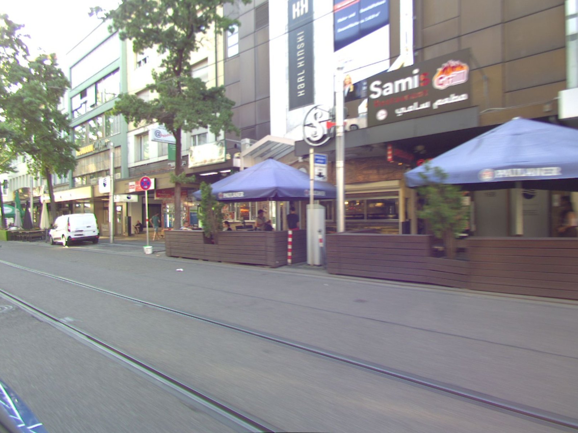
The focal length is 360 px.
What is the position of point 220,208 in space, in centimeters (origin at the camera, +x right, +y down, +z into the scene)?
(-224, -26, 1185)

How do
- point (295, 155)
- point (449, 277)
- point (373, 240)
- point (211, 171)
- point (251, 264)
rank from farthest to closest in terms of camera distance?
point (211, 171) > point (295, 155) > point (251, 264) > point (373, 240) > point (449, 277)

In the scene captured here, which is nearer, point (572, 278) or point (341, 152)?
point (572, 278)

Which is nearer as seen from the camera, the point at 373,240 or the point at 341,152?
the point at 373,240

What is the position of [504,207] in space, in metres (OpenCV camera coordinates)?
(6.78, -0.27, 11.30)

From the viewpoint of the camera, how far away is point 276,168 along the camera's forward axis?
476 inches

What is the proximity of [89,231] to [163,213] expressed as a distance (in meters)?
4.46

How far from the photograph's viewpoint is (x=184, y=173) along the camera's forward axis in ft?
49.0

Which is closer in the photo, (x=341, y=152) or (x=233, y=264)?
(x=233, y=264)

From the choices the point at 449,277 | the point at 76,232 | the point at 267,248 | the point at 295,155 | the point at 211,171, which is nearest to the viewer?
the point at 449,277

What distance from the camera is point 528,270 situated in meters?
6.22

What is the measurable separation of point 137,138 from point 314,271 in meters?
22.3

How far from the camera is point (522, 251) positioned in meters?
6.08

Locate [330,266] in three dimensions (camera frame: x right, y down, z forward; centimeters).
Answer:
(112, 133, 986)

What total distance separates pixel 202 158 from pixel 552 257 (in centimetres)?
1414

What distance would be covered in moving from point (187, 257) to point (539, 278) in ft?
34.3

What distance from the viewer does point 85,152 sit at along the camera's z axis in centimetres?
3151

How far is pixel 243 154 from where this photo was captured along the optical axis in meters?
15.5

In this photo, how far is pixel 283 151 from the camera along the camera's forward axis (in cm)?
1653

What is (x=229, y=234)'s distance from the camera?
443 inches

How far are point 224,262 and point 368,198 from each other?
5975 millimetres

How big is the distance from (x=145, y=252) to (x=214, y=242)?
379 cm

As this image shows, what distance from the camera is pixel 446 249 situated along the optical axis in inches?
294
